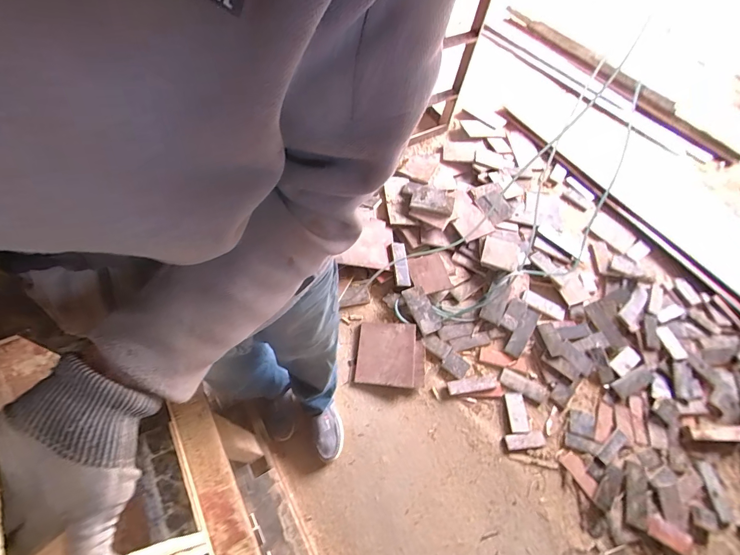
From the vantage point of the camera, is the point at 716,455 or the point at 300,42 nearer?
the point at 300,42

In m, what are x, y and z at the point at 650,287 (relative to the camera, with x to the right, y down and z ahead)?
(1.102, 0.041, 1.403)

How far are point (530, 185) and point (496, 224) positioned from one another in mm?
237

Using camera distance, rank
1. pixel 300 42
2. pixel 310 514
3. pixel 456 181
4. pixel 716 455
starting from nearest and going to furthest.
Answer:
pixel 300 42 → pixel 310 514 → pixel 716 455 → pixel 456 181

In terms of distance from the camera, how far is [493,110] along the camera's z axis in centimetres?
196.6

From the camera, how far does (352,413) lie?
4.058 feet

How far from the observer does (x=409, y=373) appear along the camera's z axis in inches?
50.77

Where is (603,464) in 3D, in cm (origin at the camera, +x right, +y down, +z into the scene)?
(76.1, 61.1, 116.5)

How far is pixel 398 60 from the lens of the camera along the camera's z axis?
0.192m

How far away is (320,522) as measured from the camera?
3.511 ft

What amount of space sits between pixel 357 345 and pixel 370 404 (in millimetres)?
219

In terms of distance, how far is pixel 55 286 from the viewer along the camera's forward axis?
332 millimetres

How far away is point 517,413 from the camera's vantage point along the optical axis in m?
1.252

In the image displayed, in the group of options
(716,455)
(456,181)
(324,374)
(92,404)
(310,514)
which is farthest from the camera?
(456,181)

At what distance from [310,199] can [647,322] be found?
1.541 m

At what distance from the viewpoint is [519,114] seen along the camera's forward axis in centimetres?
191.0

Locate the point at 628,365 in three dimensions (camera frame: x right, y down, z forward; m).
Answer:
(0.964, 0.329, 1.333)

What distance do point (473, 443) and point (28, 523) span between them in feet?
3.925

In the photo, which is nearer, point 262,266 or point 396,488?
point 262,266

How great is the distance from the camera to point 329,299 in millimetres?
553

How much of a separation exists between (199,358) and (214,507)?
0.405 meters

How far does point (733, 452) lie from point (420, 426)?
1.041 m

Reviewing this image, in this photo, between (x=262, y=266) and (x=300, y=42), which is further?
(x=262, y=266)
